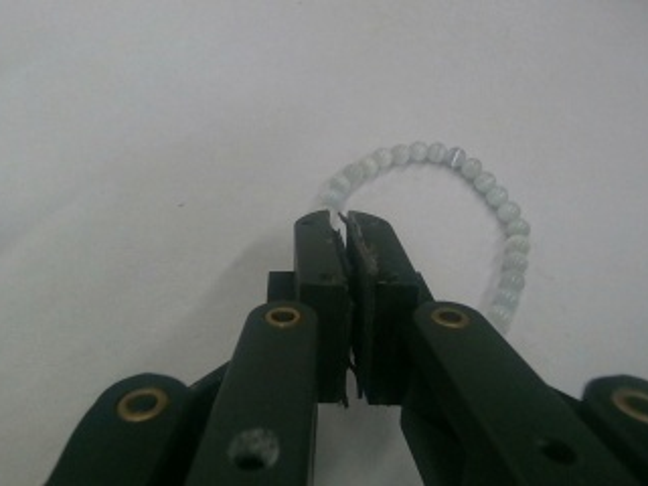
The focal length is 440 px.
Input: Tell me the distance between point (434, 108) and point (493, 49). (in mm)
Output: approximately 45 millimetres
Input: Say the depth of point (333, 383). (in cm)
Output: approximately 8.1 centimetres
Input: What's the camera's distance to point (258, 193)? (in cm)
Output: approximately 12.3 centimetres
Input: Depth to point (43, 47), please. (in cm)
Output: approximately 14.4 centimetres
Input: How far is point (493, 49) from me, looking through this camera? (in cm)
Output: approximately 17.1 centimetres
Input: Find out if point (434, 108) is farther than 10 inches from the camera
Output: no
